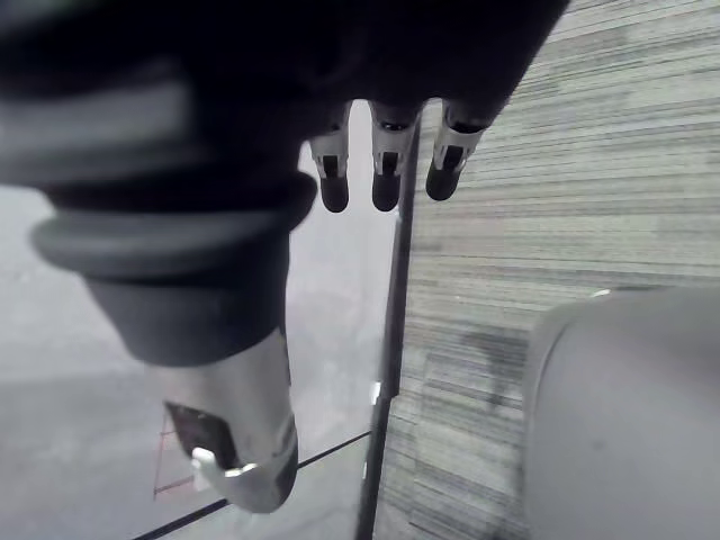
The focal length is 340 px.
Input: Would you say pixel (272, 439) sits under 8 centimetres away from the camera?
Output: no
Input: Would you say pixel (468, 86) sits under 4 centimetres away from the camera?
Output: no
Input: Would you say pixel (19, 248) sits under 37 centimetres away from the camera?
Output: yes
